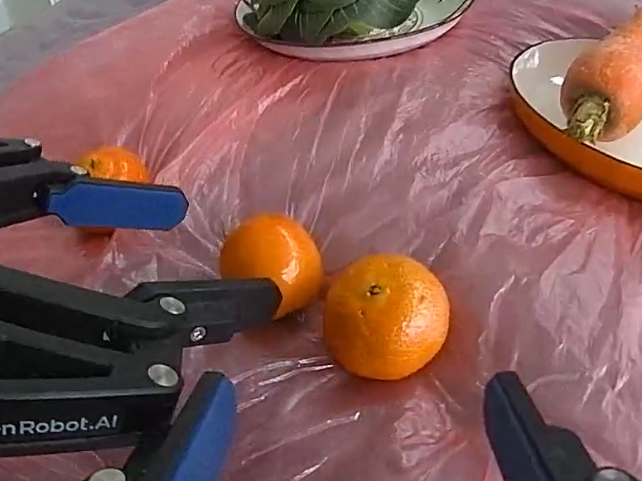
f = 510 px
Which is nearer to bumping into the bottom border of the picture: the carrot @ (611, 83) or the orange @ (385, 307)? The orange.
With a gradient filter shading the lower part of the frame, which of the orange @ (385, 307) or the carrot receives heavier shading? The orange.
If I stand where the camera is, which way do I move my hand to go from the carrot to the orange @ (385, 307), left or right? Left.
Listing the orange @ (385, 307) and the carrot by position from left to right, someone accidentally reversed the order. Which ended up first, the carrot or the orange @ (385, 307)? The carrot.
